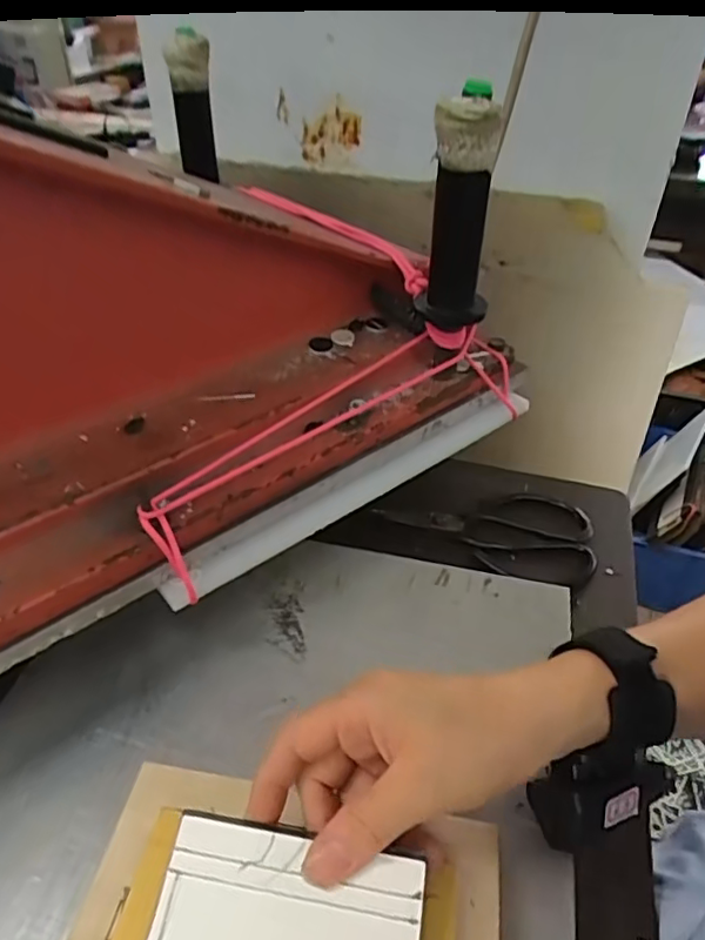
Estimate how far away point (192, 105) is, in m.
0.544
